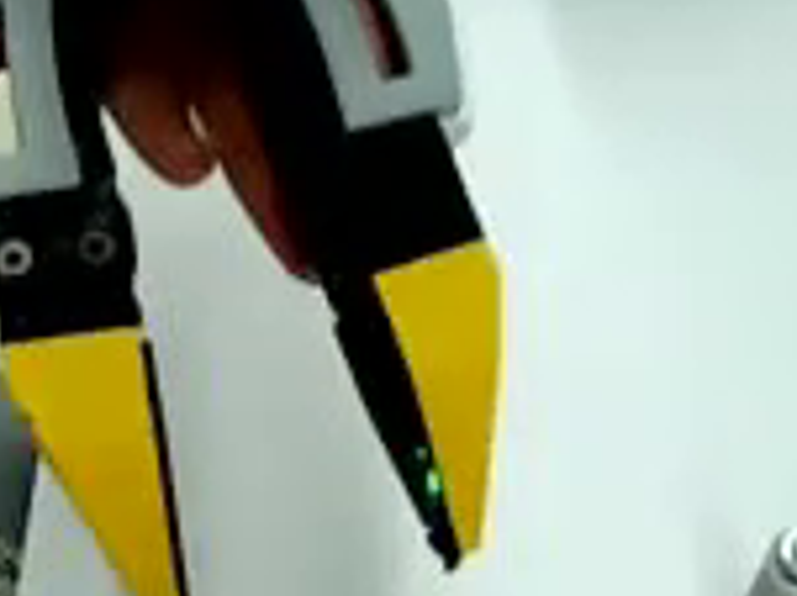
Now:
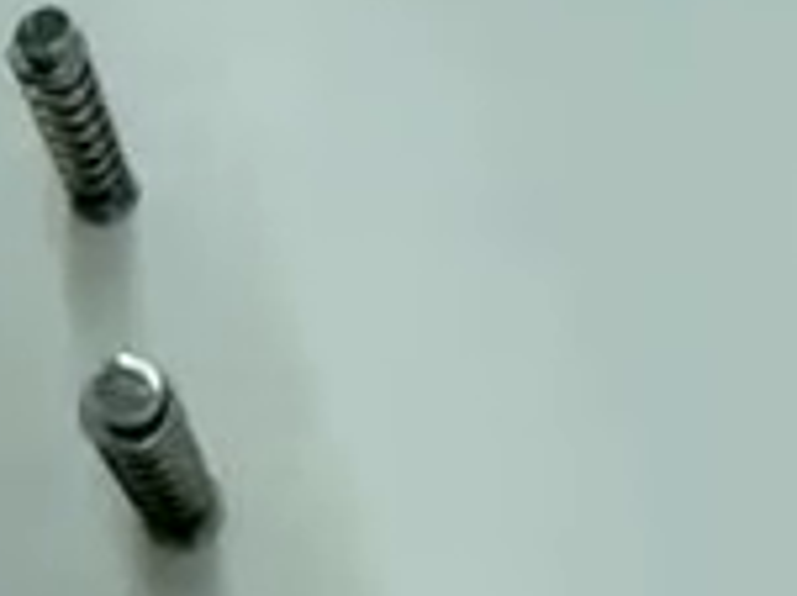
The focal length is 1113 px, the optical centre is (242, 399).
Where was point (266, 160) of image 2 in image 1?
out of view
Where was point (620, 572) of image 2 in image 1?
out of view
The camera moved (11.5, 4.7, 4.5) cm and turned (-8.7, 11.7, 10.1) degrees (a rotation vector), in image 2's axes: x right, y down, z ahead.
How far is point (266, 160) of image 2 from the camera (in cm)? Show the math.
In image 1: out of view, so can't triangulate
Depth by eye ≈ 25.2 cm
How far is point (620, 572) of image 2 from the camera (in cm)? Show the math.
In image 1: out of view, so can't triangulate
Depth by eye ≈ 20.6 cm
